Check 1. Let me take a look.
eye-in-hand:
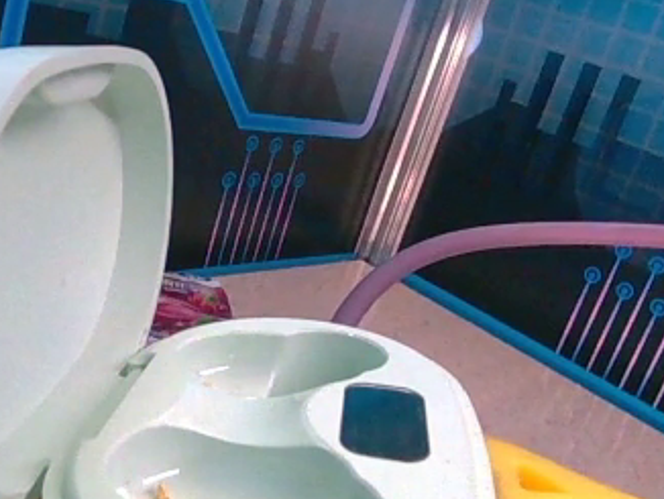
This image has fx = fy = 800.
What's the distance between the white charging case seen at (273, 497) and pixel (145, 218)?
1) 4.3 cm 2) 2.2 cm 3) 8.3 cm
1) 4.3 cm

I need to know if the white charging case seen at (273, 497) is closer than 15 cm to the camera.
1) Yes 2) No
1) Yes

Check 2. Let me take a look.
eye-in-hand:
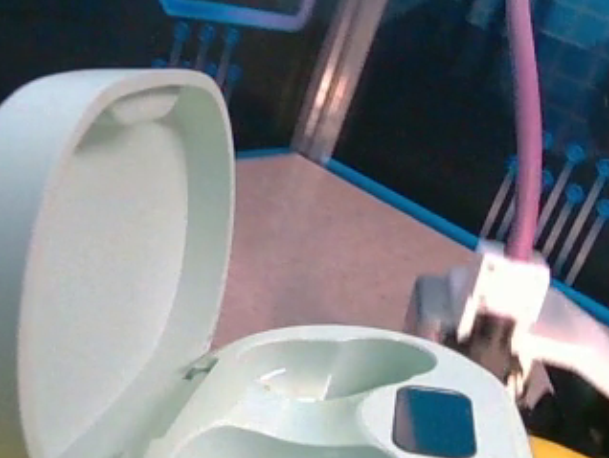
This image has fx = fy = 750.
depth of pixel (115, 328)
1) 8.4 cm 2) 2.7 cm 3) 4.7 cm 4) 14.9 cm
1) 8.4 cm

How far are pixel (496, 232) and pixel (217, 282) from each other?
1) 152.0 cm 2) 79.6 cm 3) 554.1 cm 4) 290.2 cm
2) 79.6 cm

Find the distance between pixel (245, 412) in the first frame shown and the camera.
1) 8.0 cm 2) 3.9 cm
1) 8.0 cm

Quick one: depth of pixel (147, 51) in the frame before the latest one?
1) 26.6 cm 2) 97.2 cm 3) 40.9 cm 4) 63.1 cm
4) 63.1 cm

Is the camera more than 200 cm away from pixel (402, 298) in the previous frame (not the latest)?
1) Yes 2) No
2) No

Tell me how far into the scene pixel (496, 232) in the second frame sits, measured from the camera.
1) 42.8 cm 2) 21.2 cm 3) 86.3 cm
3) 86.3 cm

